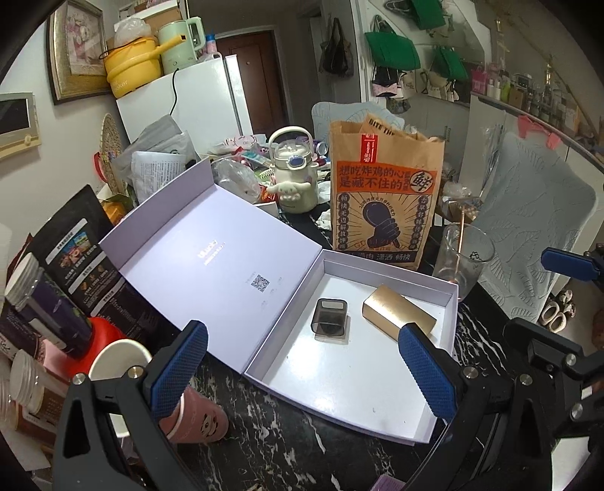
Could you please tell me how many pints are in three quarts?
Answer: There are six pints in three quarts.
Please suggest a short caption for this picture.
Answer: Robot grippers at a cluttered table
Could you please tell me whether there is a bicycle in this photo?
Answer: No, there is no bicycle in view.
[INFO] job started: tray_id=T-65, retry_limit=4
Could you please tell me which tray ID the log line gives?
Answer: The tray ID in the log line is T-65.
how far between the printed fried-chicken paper bag at pixel x=385, y=193 and the point at pixel x=295, y=174
Measure in centimetres.
Answer: around 22.4 cm
Do you think the surface at x=301, y=84 or the printed fried-chicken paper bag at pixel x=385, y=193 is closer to the camera?
Answer: the printed fried-chicken paper bag at pixel x=385, y=193
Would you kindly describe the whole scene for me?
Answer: A dark, marble-patterned table is crowded with household items, including an open pale purple box, a printed brown paper bag, jars and cups. Black gripper parts with blue pads reach in from the edges. Behind the table are a white fridge, a brown door and some bags hanging up.
